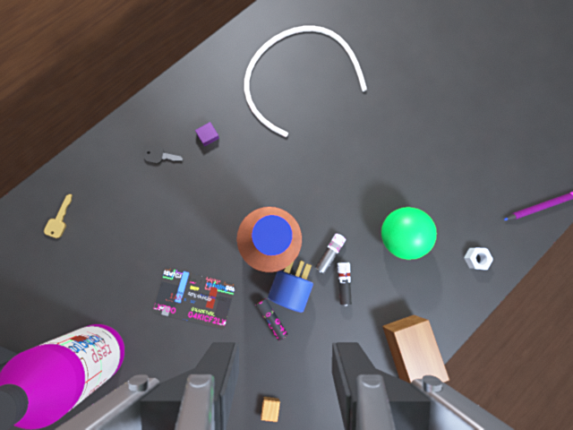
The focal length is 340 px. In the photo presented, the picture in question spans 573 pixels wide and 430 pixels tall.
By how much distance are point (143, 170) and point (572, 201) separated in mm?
572

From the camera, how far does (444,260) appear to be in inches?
17.46

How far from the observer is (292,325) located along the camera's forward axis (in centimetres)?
41.6

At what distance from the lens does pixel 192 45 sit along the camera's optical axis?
777 mm

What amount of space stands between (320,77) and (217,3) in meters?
0.419

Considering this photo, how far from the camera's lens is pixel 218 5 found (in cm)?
73.5

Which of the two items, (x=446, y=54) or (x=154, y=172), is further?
(x=446, y=54)

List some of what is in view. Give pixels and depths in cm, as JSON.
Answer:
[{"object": "charger", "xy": [291, 288], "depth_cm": 37.9}, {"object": "ball", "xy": [408, 233], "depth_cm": 38.2}, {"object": "card", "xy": [194, 298], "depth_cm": 41.0}, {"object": "bottle", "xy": [269, 239], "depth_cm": 25.4}, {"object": "battery", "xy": [329, 253], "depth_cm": 41.7}]

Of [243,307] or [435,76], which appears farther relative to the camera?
[435,76]

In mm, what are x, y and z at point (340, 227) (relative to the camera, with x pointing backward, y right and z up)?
(-437, 69, -15)

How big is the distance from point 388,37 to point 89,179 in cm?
43.6

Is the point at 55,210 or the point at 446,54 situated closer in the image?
the point at 55,210

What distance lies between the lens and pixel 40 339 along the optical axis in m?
0.390

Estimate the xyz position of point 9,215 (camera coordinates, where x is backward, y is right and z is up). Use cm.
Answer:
(-40.4, -32.7, -0.1)

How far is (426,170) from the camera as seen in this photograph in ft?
1.500

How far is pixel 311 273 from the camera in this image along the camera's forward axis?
16.79 inches

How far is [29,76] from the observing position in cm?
53.8

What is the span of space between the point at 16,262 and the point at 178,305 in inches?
7.58
